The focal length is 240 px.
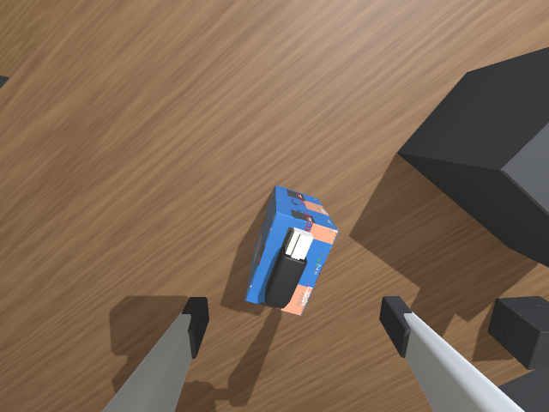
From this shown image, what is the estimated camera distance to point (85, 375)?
0.281 m

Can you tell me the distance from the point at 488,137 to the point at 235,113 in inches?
6.54

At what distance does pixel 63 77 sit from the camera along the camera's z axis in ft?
0.611

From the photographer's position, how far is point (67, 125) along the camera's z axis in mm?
197

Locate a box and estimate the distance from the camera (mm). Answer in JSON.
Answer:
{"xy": [278, 237], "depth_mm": 145}

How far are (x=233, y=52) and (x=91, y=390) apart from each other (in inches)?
15.96

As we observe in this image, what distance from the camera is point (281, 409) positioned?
29.9 centimetres

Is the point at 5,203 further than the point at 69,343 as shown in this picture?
No

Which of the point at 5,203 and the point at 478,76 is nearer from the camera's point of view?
the point at 478,76

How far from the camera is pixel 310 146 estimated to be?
202 mm

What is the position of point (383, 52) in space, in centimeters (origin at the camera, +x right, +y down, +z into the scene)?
(8.3, -11.7, 18.1)

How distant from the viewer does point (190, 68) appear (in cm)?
18.4

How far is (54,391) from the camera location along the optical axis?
11.38 inches

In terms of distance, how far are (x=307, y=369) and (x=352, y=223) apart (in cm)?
18.7

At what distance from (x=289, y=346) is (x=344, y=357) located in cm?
6.6

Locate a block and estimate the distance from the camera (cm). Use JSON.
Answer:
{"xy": [522, 329], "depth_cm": 22.2}

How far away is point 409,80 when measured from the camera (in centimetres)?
18.7

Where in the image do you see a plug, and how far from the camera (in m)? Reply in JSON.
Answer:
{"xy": [287, 269], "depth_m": 0.136}

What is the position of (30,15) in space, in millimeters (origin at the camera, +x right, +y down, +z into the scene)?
(-784, -613, 761)

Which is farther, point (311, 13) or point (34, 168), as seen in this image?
point (34, 168)
